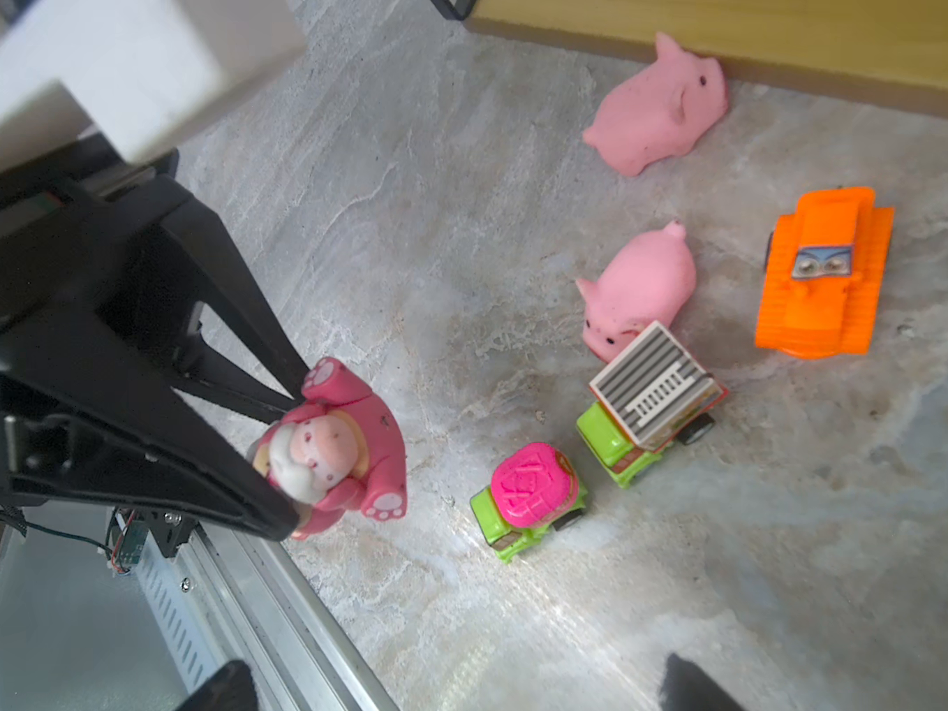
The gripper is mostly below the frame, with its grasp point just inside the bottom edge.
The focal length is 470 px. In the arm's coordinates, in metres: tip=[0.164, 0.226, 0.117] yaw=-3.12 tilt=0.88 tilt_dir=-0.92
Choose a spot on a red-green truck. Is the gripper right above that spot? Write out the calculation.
Red-green truck: pixel (650, 406)
Where the gripper would land: (615, 607)
Gap right in the picture ≈ 0.027 m
Gap up in the picture ≈ 0.062 m
Picture right, in the arm's axes = (cos(yaw), sin(yaw)) = (cos(-3.12), sin(-3.12)) = (-1.000, -0.022)
Picture up, in the arm's axes = (-sin(yaw), cos(yaw)) = (0.022, -1.000)
Move = gap right · picture right + gap up · picture up = 0.027 · (-1.000, -0.022) + 0.062 · (0.022, -1.000) = (-0.026, -0.063) m
Target = tip + move = (0.164, 0.226) + (-0.026, -0.063) = (0.138, 0.163) m
Length of the move = √((-0.026)² + (-0.063)²) = 0.068 m
Lined up (within 0.02 m)? 0.068 ≥ 0.02, so no
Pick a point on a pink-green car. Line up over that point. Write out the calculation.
Pink-green car: pixel (532, 500)
Where the gripper would land: (615, 607)
Gap right in the picture ≈ -0.016 m
Gap up in the picture ≈ 0.037 m
Picture right, in the arm's axes = (cos(yaw), sin(yaw)) = (cos(-3.12), sin(-3.12)) = (-1.000, -0.022)
Picture up, in the arm's axes = (-sin(yaw), cos(yaw)) = (0.022, -1.000)
Move = gap right · picture right + gap up · picture up = -0.016 · (-1.000, -0.022) + 0.037 · (0.022, -1.000) = (0.017, -0.037) m
Target = tip + move = (0.164, 0.226) + (0.017, -0.037) = (0.181, 0.189) m
Length of the move = √(0.017² + (-0.037)²) = 0.041 m
Lined up before moving (within 0.02 m)? 0.041 ≥ 0.02, so no
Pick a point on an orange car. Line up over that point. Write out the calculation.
Orange car: pixel (821, 273)
Where the gripper would land: (615, 607)
Gap right in the picture ≈ 0.075 m
Gap up in the picture ≈ 0.094 m
Picture right, in the arm's axes = (cos(yaw), sin(yaw)) = (cos(-3.12), sin(-3.12)) = (-1.000, -0.022)
Picture up, in the arm's axes = (-sin(yaw), cos(yaw)) = (0.022, -1.000)
Move = gap right · picture right + gap up · picture up = 0.075 · (-1.000, -0.022) + 0.094 · (0.022, -1.000) = (-0.073, -0.096) m
Target = tip + move = (0.164, 0.226) + (-0.073, -0.096) = (0.091, 0.130) m
Length of the move = √((-0.073)² + (-0.096)²) = 0.121 m
Lined up before moving (within 0.02 m)? 0.121 ≥ 0.02, so no
